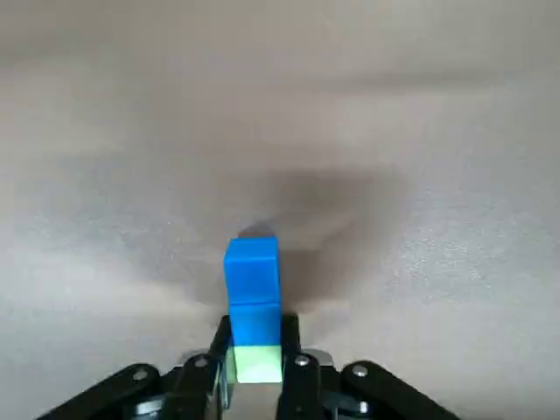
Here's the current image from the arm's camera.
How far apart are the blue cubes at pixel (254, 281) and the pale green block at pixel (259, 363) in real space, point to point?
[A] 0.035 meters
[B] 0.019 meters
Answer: [A] 0.035 meters
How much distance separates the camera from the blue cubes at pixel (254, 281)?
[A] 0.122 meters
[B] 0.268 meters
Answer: [A] 0.122 meters
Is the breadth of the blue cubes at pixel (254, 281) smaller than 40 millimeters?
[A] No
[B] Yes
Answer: [B] Yes
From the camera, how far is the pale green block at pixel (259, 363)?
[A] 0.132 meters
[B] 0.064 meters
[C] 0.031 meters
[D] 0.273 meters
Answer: [A] 0.132 meters
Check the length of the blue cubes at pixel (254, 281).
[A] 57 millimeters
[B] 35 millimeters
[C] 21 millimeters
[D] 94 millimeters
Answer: [A] 57 millimeters
